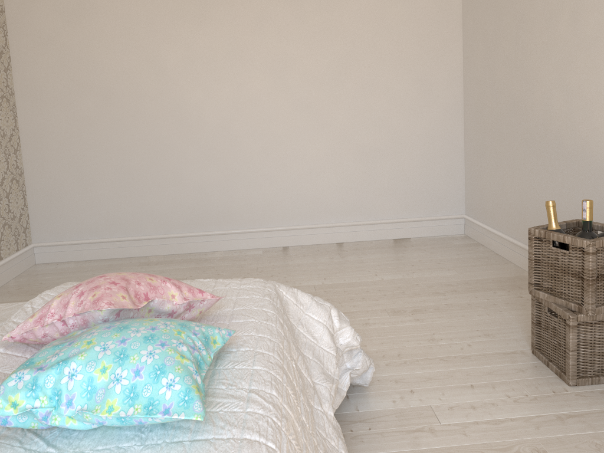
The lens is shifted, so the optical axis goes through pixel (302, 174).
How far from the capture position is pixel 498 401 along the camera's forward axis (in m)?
1.80

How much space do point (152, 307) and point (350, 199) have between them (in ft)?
9.70

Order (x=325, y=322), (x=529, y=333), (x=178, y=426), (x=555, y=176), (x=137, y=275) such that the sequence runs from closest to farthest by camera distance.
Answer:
1. (x=178, y=426)
2. (x=137, y=275)
3. (x=325, y=322)
4. (x=529, y=333)
5. (x=555, y=176)

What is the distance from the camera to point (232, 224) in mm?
4005

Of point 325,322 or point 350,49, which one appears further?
point 350,49

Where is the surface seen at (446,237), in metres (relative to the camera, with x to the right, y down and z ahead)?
(1.13, 0.49, 4.06)

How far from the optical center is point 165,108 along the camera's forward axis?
3866 millimetres

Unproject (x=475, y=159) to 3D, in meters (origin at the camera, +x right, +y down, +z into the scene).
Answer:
(1.29, -0.11, 3.87)

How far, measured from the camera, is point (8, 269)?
351 centimetres

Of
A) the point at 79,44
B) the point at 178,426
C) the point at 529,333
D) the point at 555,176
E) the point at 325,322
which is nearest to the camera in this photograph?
the point at 178,426

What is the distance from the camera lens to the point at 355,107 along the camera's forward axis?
3.97 metres

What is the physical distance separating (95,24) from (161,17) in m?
0.47

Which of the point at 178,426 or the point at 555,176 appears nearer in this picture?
the point at 178,426

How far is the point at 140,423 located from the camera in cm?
85

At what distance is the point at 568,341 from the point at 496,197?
1777 mm

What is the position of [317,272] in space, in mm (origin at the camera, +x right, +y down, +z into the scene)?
(101, 633, 3355)

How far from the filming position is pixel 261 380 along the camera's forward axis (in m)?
1.06

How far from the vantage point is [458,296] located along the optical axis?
2.80m

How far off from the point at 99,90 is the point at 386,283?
247 cm

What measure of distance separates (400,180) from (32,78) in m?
2.84

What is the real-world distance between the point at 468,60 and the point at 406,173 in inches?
37.8

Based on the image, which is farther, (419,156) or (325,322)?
(419,156)

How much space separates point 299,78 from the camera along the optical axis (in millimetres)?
3914
